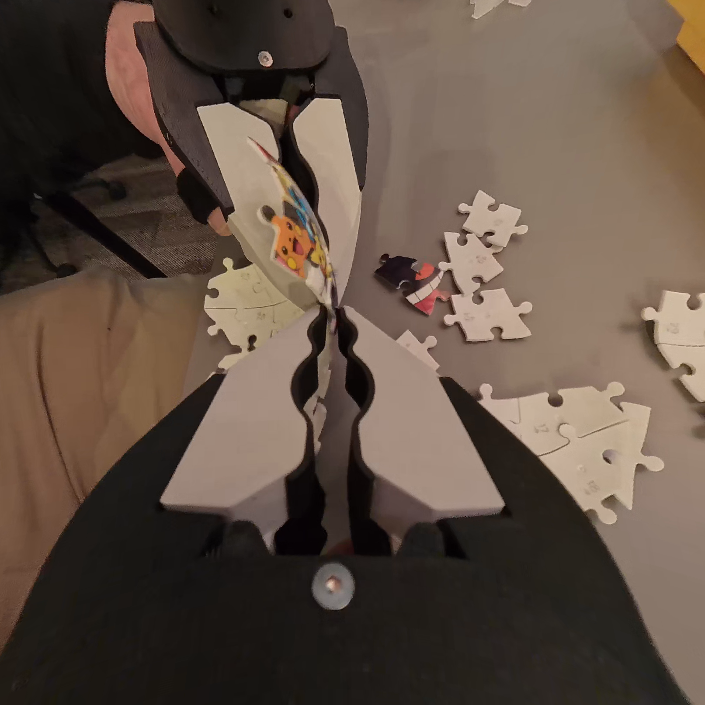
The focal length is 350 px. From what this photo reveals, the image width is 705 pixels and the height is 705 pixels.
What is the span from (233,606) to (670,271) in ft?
0.709

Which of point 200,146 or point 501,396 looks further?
point 501,396

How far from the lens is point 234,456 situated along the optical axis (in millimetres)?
72

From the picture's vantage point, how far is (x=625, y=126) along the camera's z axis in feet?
0.669

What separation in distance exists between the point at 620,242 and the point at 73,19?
0.287 meters

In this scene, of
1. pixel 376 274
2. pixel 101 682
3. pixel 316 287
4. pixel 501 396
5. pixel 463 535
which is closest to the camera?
pixel 101 682

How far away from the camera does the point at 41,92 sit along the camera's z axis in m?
0.169

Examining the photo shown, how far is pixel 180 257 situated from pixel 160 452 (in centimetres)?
129.6

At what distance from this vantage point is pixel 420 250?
202 mm

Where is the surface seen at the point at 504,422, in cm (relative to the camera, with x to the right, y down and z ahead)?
(6.6, 3.0, 15.9)

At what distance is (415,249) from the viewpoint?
0.203 metres

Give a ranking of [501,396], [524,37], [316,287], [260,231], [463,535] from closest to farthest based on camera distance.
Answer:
[463,535] → [316,287] → [260,231] → [501,396] → [524,37]

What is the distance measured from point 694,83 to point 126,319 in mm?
401

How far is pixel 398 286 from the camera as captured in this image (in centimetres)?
19.1

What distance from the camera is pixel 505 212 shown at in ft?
0.644

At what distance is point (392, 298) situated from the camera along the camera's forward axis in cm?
19.4

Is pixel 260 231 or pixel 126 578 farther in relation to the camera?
pixel 260 231

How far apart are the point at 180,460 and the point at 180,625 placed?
31 mm

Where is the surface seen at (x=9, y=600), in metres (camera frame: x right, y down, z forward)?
(-0.204, 0.147, 0.201)

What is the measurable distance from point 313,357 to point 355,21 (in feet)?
1.188

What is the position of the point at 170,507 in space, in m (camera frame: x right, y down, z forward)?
(-0.033, 0.028, 0.062)

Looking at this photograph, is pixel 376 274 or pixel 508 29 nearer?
pixel 376 274

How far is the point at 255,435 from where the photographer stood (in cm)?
7.7
